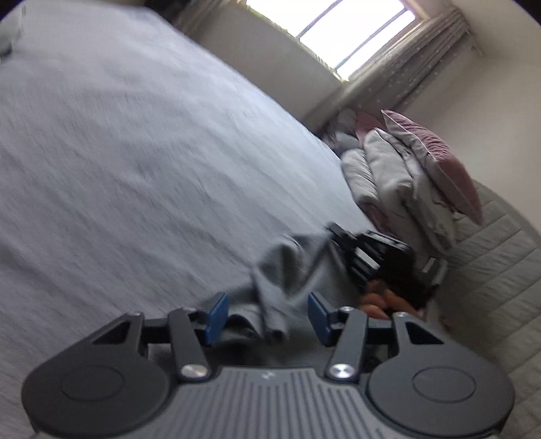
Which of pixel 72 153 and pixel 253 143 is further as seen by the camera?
pixel 253 143

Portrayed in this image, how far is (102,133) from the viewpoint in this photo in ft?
0.682

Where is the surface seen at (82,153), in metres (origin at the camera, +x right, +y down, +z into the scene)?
(-0.170, -0.077, 0.175)

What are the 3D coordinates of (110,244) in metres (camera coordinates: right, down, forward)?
(-0.113, 0.004, 0.155)

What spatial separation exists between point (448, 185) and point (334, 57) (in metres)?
1.989

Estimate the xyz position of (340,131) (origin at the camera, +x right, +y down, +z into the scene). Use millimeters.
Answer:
(597, -886, 1914)

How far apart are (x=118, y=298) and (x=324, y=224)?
0.413 meters

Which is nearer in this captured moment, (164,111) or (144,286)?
(144,286)

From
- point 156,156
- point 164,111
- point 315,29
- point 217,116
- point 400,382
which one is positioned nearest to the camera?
point 400,382

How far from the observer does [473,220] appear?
786 millimetres

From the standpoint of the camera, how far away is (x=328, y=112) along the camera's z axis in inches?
79.28

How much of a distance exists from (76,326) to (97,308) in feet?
0.062

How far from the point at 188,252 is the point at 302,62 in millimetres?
2349

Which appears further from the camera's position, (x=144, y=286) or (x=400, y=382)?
(x=144, y=286)

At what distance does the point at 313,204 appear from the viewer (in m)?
0.525

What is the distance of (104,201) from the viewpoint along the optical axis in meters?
0.170

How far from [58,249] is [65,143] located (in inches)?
4.54

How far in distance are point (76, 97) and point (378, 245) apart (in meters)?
0.438

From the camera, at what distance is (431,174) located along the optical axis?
0.741m

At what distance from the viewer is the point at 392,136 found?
1061mm

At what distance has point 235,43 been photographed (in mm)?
1749

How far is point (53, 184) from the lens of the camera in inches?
5.47

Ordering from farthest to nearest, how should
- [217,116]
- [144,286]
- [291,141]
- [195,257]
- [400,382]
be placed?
[291,141] → [217,116] → [195,257] → [144,286] → [400,382]
